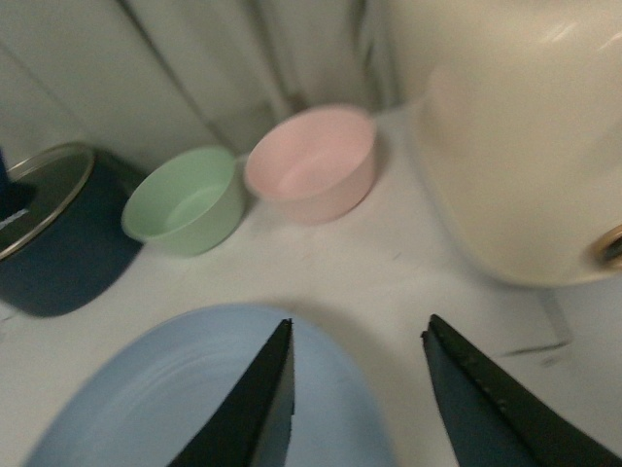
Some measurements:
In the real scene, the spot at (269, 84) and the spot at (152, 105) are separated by 11.9 cm, point to point.
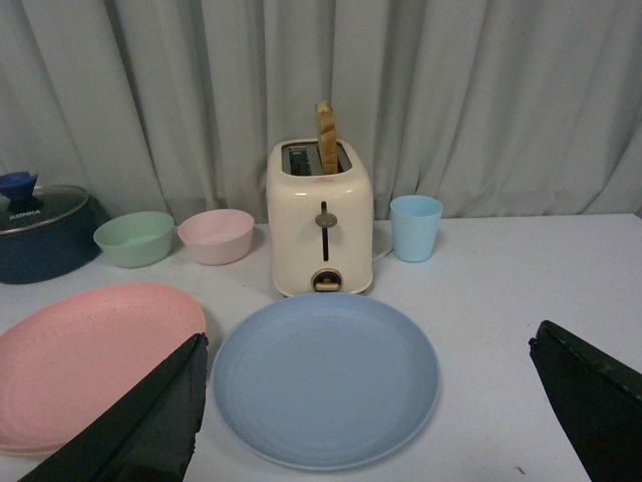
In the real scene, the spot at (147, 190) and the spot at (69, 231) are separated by 13.9 cm, point to point.
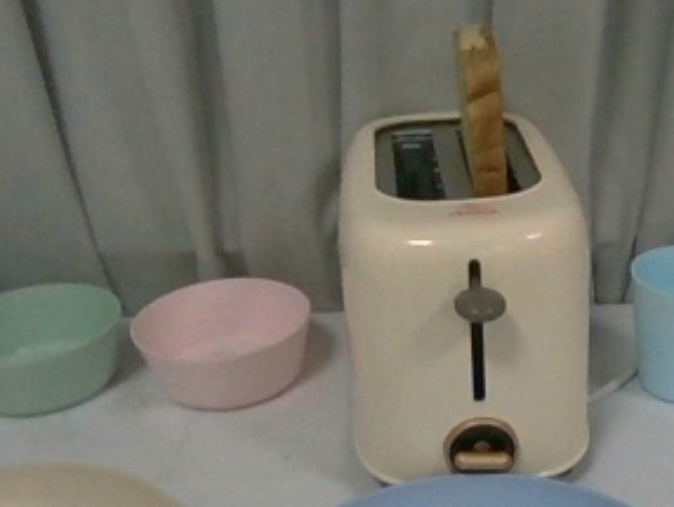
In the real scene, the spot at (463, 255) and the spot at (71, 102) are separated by 33.5 cm, point to point.
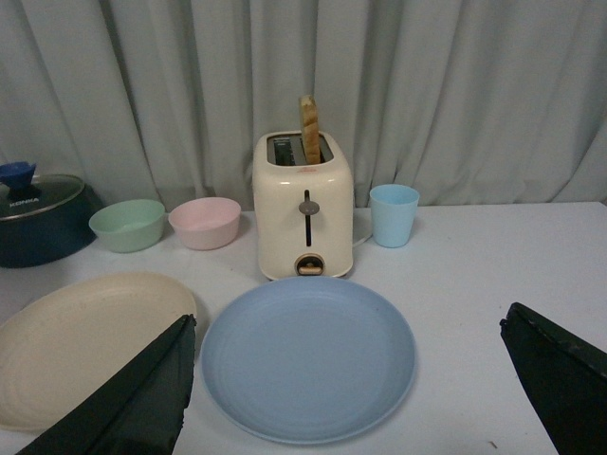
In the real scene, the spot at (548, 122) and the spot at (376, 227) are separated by 34.9 cm, point to point.
